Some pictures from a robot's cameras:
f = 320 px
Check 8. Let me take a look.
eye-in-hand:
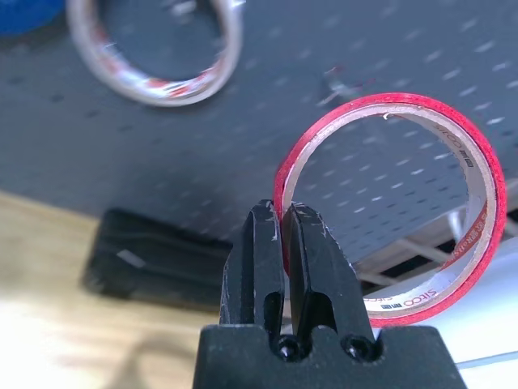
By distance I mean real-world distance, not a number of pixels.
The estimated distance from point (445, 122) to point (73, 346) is 315mm.
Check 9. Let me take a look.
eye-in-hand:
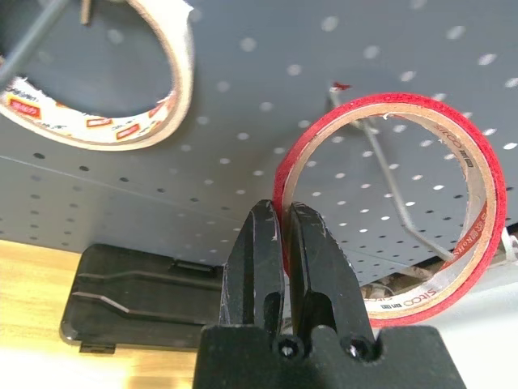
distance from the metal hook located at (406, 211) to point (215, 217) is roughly 151mm
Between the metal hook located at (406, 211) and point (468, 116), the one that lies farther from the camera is the metal hook located at (406, 211).
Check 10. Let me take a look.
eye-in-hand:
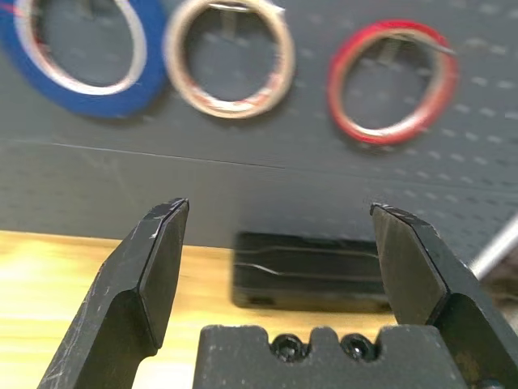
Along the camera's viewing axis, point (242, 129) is 278mm out.
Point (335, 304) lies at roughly 329mm from the camera.
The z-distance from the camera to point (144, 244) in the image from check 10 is 90mm.
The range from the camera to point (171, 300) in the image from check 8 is 318mm.
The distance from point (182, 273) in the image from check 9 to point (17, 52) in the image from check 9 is 230mm.
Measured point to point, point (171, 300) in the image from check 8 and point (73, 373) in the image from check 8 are 96mm apart.
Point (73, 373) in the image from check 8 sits 263mm from the camera.
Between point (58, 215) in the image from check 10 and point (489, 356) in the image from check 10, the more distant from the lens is point (58, 215) in the image from check 10.
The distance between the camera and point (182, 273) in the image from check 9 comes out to 312mm.
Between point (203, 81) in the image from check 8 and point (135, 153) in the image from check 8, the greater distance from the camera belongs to point (135, 153) in the image from check 8.
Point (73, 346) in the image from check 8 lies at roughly 272mm from the camera.
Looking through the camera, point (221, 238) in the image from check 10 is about 363mm away.
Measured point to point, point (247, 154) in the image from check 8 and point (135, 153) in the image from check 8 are 93mm apart.
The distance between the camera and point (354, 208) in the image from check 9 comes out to 247mm.
